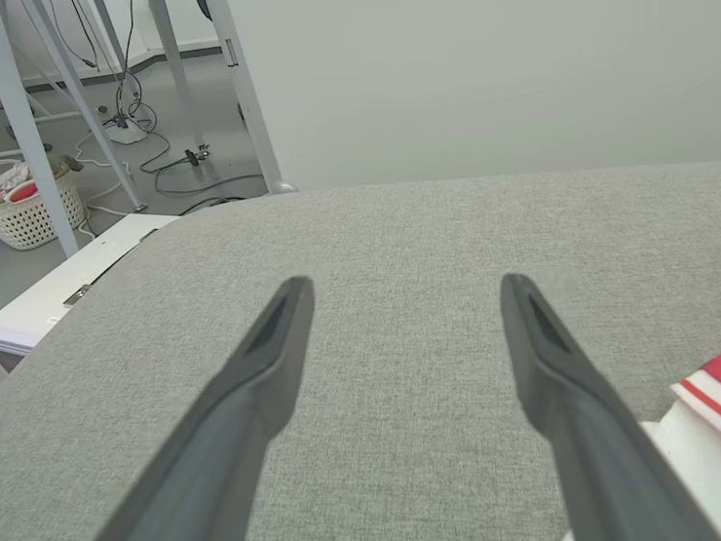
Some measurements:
The depth of the spot at 322,267 is 33 cm.
Measured from the camera, the spot at 304,206 is 43 cm away.
In camera coordinates, the spot at 678,306 has a depth of 24 cm.
Of the spot at 391,73 and the spot at 640,28, the one in front from the camera's view is the spot at 640,28.
